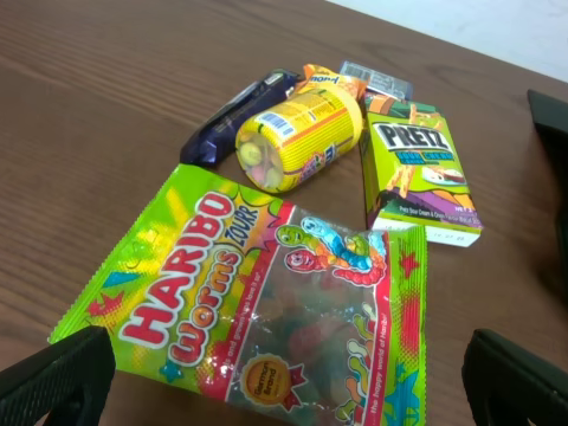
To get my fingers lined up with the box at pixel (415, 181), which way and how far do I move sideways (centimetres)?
9.6 centimetres right to line up with the box at pixel (415, 181).
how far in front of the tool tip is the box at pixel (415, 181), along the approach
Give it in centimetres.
Around 19.4 centimetres forward.
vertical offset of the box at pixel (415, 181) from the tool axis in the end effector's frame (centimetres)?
The up/down move of the end effector in its own frame that lines it up with the box at pixel (415, 181) is 3.1 centimetres down.
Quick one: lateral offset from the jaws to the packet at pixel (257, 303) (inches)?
Estimate: 0.6 inches left.
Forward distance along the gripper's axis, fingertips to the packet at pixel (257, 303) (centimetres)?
Around 9.5 centimetres forward.
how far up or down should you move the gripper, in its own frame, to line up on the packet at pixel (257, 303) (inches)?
The TCP, moving up or down in the gripper's frame to center on the packet at pixel (257, 303), needs to go 2.5 inches down.
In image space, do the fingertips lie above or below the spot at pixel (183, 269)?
In the photo, the fingertips are below the spot at pixel (183, 269).
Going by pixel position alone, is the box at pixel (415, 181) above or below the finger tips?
The box at pixel (415, 181) appears above the finger tips in the shot.
